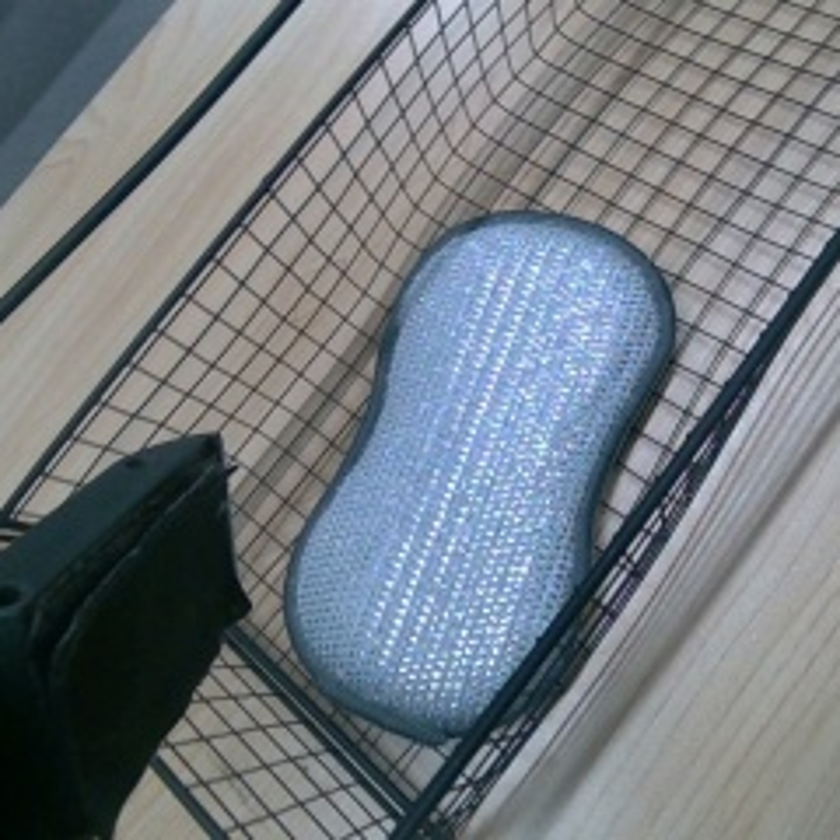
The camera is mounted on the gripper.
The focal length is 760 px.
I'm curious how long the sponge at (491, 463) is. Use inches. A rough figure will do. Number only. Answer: 7
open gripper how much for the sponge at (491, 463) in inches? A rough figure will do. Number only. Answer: 3
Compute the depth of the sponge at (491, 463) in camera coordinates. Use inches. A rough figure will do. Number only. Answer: 9
